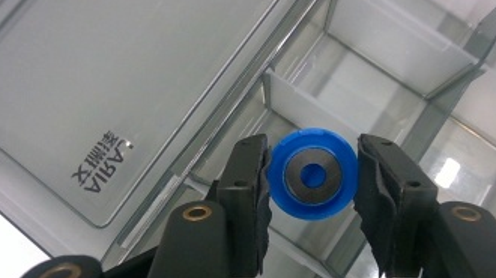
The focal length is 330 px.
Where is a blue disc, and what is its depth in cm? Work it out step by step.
Pixel: (311, 175)
Edge pixels: (312, 128), (312, 218)
Size in pixels = 218 - 128 = 90 px
Real size: about 2.7 cm
Depth = focal length * real size / size in pixels = 330 * 2.7 / 90 = 9.9 cm
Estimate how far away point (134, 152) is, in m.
0.144
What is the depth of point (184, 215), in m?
0.073
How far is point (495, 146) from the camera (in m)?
0.160
